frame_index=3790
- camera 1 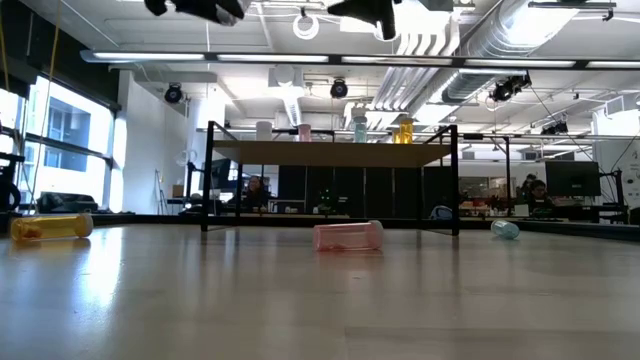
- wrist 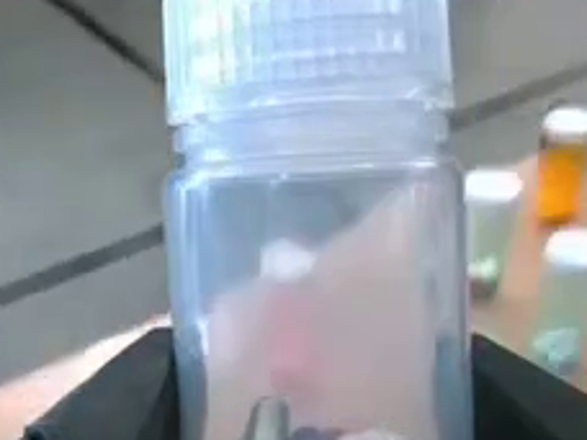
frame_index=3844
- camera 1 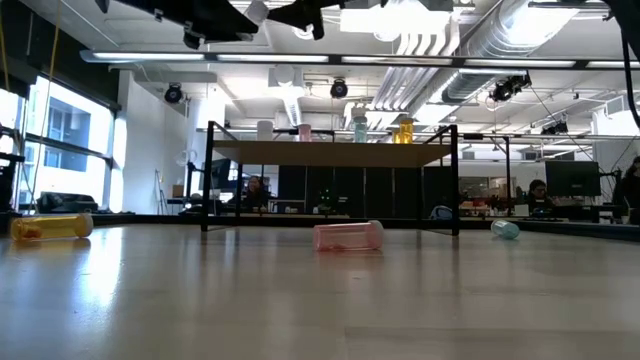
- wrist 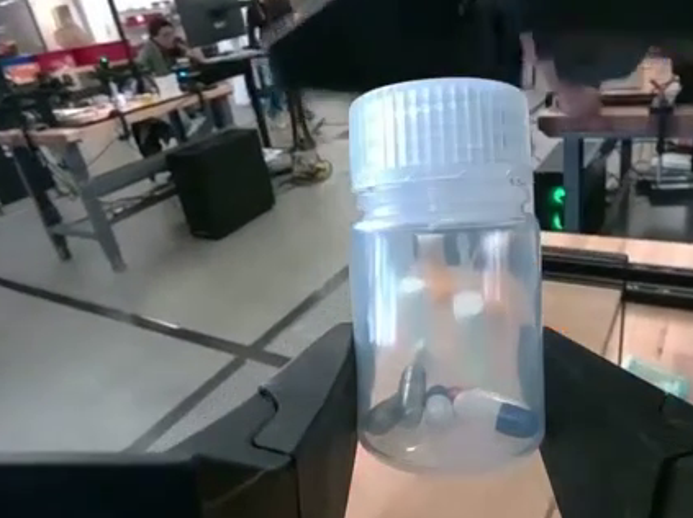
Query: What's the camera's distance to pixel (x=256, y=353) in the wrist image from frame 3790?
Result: Depth: 8.7cm.
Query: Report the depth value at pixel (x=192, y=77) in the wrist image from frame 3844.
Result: About 397.2cm from the camera.
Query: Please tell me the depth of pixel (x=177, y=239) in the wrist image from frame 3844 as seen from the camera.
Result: 366.8cm or so.
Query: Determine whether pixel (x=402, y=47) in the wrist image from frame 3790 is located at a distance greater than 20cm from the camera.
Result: no
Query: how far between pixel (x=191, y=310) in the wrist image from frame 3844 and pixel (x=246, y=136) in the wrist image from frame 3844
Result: 133.8cm
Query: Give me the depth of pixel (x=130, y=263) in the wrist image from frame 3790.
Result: Somewhere near 203.3cm.
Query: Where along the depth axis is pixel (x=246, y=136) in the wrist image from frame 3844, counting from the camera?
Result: Estimated at 352.9cm.
